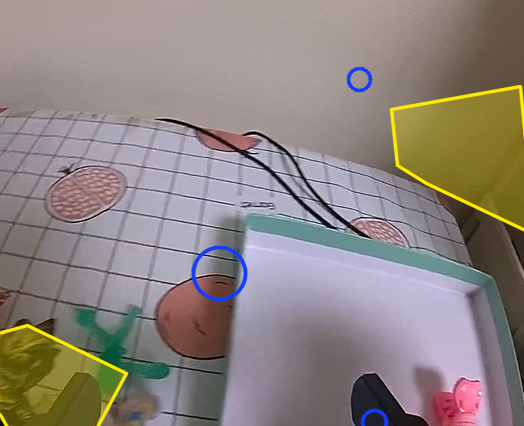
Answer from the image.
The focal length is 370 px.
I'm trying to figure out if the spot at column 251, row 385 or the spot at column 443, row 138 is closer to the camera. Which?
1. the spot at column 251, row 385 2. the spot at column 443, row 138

1

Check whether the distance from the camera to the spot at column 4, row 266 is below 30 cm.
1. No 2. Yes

2

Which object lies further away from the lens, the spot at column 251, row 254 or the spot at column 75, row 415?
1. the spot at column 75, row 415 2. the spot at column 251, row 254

2

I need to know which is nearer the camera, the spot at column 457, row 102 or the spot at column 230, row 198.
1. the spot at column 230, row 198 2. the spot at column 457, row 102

1

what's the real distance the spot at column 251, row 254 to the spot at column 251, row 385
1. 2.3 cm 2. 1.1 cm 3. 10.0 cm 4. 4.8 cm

3

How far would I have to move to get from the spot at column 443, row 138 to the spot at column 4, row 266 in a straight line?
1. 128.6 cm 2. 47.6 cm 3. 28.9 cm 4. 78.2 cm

2

